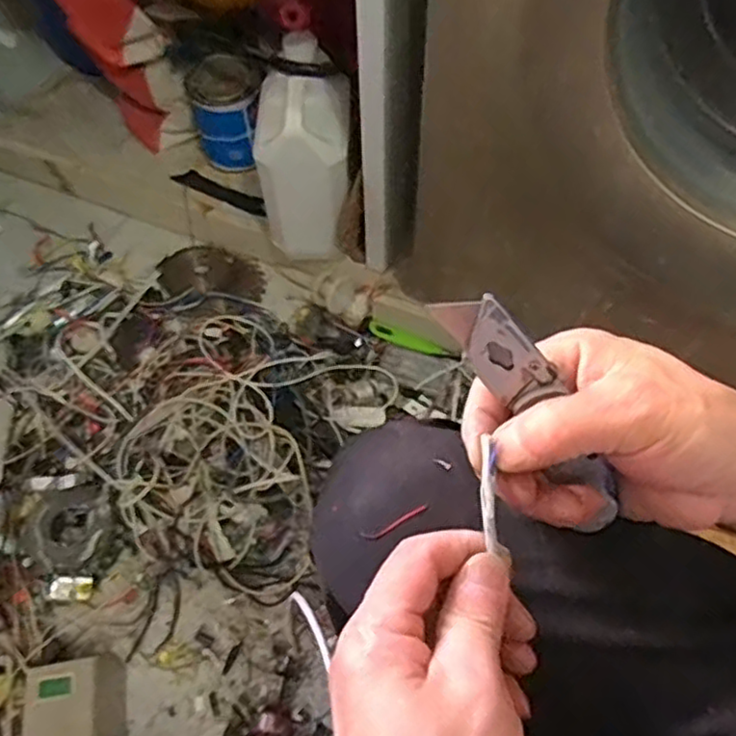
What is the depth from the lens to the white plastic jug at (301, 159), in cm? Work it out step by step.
Opposite edges: (304, 32), (298, 259)
Real size across the line of sight ≈ 26.7 cm
Size in the image = √((304 − 298)² + (259 − 32)²) = 227 px
Focal length ≈ 690 px
Depth = focal length × real size ÷ size in the image = 690 × 26.7 ÷ 227 = 81.2 cm
